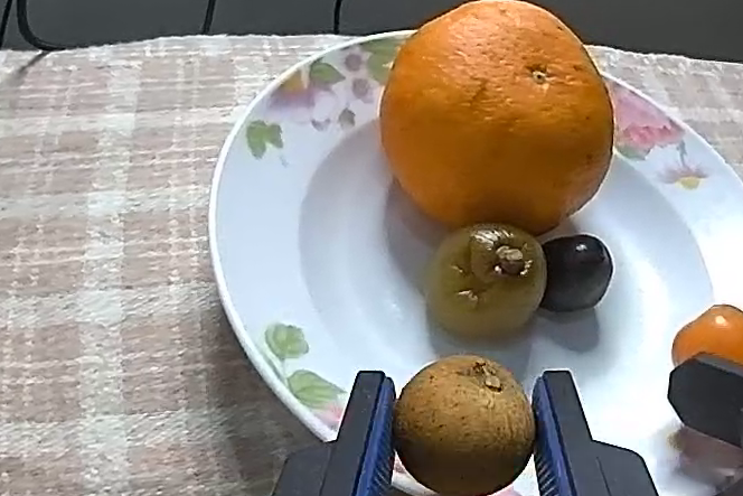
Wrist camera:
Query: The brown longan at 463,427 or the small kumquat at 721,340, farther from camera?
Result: That would be the small kumquat.
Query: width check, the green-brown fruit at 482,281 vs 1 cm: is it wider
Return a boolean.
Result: true
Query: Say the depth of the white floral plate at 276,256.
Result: Looks like 17.0 cm.
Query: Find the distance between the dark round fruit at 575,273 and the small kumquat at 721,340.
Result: Somewhere around 5.5 cm.
